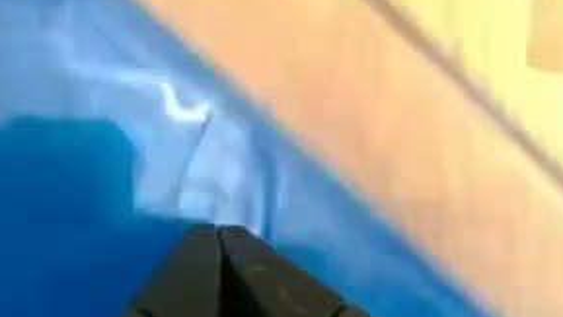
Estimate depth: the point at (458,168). 19.2 cm.
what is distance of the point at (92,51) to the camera 15.2 cm.
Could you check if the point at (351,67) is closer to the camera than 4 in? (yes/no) No.
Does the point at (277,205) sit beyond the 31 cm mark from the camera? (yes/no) No.
